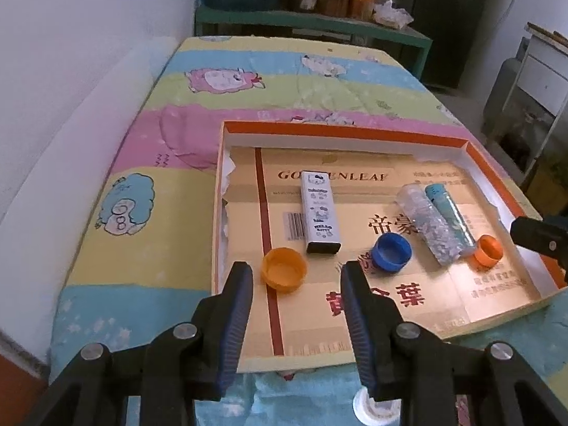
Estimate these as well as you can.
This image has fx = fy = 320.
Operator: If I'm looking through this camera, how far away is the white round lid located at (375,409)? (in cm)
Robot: 14.3 centimetres.
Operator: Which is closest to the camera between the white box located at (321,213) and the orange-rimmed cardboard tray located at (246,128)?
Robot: The white box.
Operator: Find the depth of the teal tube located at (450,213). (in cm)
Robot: 27.2 centimetres.
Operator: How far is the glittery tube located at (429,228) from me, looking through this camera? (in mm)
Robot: 250 millimetres.
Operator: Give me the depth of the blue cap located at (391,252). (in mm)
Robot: 239 millimetres.
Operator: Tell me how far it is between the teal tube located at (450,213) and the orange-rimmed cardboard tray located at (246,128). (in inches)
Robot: 8.4 inches.
